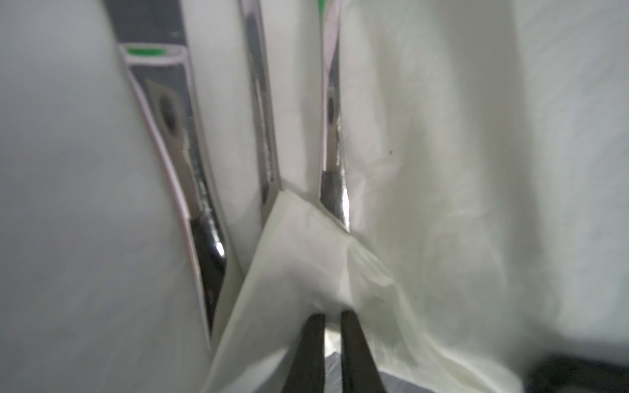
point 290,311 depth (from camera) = 8.1 cm
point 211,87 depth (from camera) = 5.7 cm
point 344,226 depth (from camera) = 8.6 cm
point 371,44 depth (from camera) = 6.7 cm
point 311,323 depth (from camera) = 8.6 cm
